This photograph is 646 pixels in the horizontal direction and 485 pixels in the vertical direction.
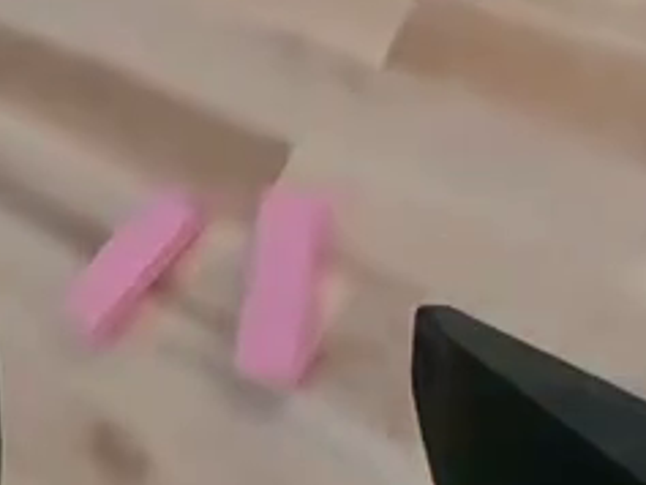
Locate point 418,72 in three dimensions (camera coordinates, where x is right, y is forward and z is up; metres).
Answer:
(0.037, 0.364, 0.069)

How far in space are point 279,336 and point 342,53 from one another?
123 millimetres

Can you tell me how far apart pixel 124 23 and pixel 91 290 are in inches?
5.30

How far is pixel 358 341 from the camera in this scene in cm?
34.9

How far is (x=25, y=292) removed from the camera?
1.342 feet

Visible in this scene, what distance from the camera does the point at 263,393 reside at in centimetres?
35.8

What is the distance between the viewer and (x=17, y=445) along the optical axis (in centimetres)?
39.2

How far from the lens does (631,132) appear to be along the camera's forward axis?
332 mm

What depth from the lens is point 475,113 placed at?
0.352 meters

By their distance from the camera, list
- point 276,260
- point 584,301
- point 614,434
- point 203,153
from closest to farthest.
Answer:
point 614,434 < point 584,301 < point 276,260 < point 203,153

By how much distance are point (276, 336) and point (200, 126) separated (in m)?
0.106

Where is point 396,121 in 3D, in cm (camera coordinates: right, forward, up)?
(2.8, 36.3, 4.9)

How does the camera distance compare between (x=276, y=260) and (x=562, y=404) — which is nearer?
(x=562, y=404)

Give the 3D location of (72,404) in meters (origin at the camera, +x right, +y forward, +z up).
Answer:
(-0.112, 0.387, -0.072)

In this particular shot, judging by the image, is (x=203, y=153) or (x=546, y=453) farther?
(x=203, y=153)

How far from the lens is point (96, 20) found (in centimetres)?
42.8

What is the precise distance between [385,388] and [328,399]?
2.3 centimetres

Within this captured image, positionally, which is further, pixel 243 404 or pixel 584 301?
pixel 243 404

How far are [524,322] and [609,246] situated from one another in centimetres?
3.9

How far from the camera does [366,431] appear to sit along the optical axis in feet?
1.118

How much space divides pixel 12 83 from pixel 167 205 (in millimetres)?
130

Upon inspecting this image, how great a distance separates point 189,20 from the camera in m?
0.408

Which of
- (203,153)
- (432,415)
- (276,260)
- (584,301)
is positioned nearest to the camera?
(432,415)
